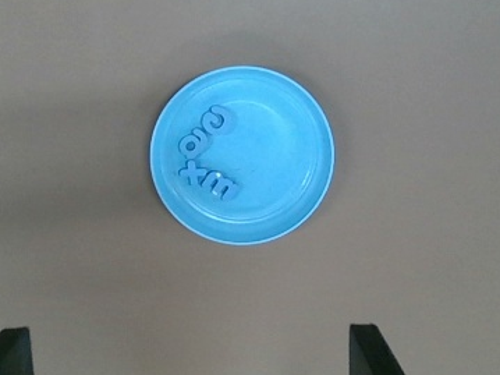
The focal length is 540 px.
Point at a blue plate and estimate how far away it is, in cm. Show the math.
Pixel: (243, 142)
Edge pixels: (151, 156), (333, 156)
Apparent span = 333 - 151 = 182 px
Actual span ≈ 19.6 cm
Distance = focal length · actual span / apparent span = 540 · 19.6 / 182 = 58.2 cm
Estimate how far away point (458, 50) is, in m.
0.58
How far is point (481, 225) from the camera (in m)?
0.62
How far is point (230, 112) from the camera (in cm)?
58.7
